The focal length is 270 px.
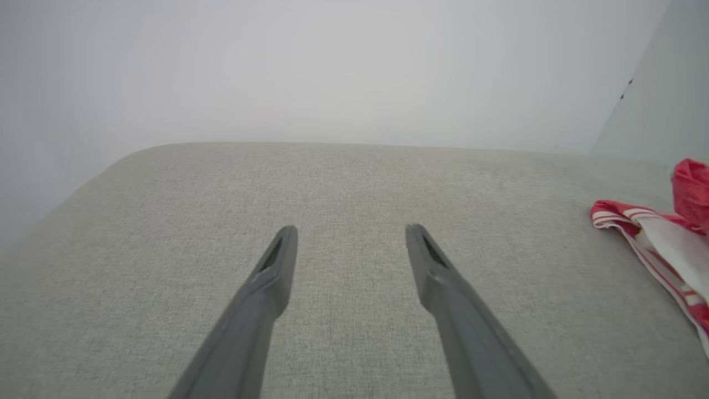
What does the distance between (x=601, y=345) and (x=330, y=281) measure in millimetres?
206

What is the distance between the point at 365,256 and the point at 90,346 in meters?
0.207

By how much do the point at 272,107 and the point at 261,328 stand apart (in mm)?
583

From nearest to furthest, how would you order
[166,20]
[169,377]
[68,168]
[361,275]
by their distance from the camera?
[169,377], [361,275], [166,20], [68,168]

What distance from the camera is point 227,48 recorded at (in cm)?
52.1

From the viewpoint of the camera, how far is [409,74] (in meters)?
0.570

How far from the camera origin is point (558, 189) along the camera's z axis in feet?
1.143

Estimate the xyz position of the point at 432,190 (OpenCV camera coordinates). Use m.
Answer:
(0.096, 0.003, 0.329)

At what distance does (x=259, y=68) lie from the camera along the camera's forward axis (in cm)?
54.5

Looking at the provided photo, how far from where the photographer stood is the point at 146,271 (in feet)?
0.738

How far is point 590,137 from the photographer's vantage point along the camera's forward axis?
2.231 ft

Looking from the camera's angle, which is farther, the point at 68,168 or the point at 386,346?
the point at 68,168

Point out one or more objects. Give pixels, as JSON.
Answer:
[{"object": "garment", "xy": [653, 238]}]

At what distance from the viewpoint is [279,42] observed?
52.1 cm

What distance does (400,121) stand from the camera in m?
0.624

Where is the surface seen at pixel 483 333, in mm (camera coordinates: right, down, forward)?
(30, 33, 61)

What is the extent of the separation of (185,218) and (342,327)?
7.94 inches

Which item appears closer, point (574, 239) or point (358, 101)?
point (574, 239)
